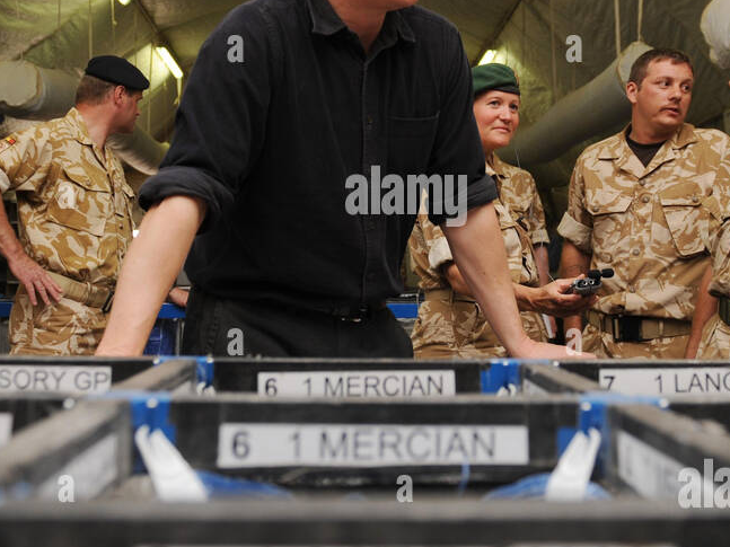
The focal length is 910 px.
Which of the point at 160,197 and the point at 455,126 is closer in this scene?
the point at 160,197

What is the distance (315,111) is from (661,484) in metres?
1.15

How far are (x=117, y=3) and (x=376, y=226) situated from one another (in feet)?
22.8

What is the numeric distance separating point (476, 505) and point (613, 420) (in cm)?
31

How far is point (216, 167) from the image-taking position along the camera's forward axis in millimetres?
1457

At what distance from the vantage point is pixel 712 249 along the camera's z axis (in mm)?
3299

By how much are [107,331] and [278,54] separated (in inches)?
24.0

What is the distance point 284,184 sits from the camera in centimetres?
161

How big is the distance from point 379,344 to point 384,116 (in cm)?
42

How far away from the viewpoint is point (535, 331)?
14.0 feet

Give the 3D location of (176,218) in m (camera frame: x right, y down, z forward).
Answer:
(-0.28, -0.08, 1.37)

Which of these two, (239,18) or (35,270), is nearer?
(239,18)

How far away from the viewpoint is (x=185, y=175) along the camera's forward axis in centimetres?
139

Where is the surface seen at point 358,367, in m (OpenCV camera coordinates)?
(-0.01, 0.11, 1.04)

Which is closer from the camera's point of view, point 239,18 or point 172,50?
point 239,18

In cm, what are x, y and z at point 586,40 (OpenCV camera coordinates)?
(168, -177, 681)

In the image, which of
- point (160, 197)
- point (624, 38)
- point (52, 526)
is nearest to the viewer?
point (52, 526)

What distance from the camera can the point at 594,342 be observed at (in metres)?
4.10

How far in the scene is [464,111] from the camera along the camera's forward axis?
1814 millimetres

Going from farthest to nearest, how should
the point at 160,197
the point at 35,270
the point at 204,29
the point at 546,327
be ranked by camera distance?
the point at 204,29, the point at 546,327, the point at 35,270, the point at 160,197

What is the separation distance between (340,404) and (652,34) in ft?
19.5

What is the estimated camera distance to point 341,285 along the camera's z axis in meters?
1.59

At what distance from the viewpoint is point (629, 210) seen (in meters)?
3.79
